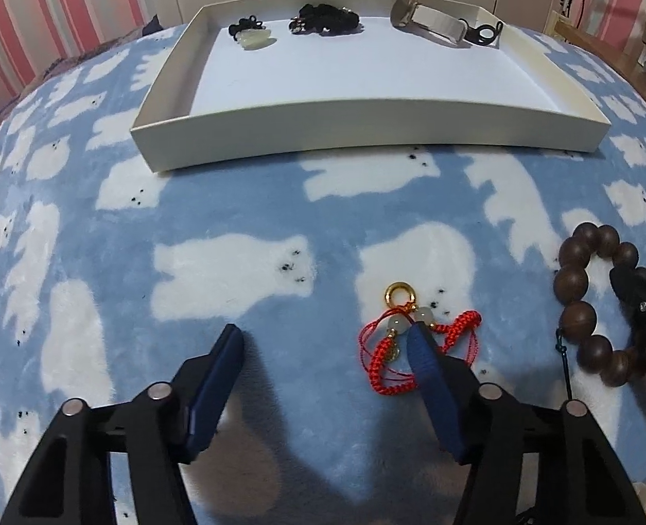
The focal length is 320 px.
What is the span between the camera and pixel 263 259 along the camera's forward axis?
0.137m

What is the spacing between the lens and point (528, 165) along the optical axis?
0.549 feet

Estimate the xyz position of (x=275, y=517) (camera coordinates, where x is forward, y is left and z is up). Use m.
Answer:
(0.088, 0.017, -0.094)

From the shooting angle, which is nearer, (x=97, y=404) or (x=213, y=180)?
(x=97, y=404)

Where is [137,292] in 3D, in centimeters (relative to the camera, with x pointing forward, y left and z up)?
(12.9, 8.6, -1.5)

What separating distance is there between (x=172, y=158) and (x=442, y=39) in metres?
0.285

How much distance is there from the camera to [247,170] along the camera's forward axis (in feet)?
0.535

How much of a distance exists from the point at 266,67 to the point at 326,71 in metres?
0.049

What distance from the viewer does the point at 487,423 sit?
2.54 inches

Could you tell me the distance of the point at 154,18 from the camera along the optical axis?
0.775 meters

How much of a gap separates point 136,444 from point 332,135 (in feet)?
0.511

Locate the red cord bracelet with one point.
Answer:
(380, 364)

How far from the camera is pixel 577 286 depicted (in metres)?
0.113

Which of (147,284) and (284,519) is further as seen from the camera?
(147,284)

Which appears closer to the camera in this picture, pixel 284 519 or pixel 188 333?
pixel 284 519

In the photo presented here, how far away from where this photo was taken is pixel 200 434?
69mm

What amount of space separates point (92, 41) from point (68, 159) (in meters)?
1.742

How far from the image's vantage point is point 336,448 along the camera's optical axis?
0.101m
